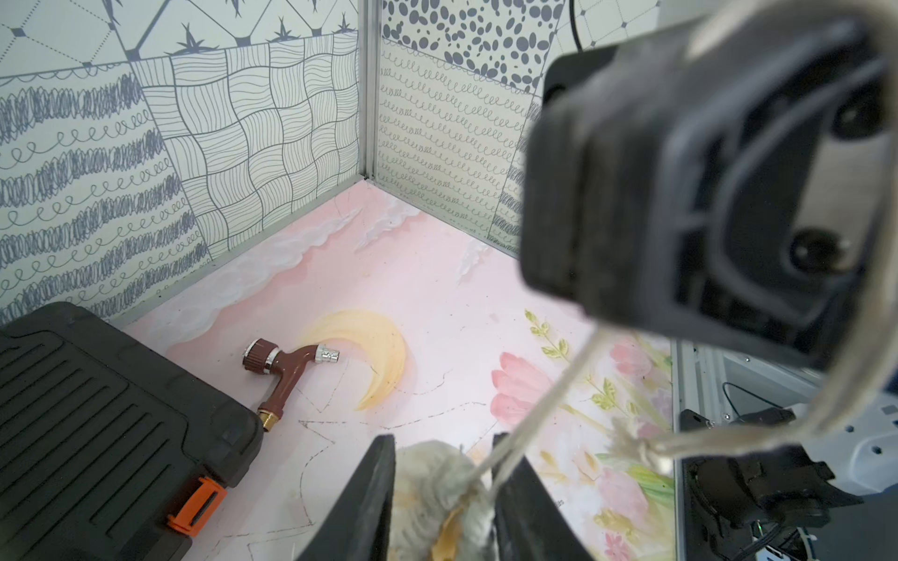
[request] wrist camera vertical offset from the tool axis to the orange latch seen at (204, 501)
a) down by 7.9 inches
b) up by 7.9 inches
[reply] a
[request] Is the black case seen at (117, 429) still farther away than 2.5 inches along the line the tool tip is pointing?
a) Yes
b) No
[reply] a
[request] I want to know how far the orange latch seen at (204, 501) is from the camera.
a) 10.7 inches
b) 6.1 inches
[reply] a
[request] How far away does the brown tap seen at (266, 359) sit from the point where this was shot?
a) 15.2 inches
b) 7.7 inches
c) 30.4 inches
[reply] a
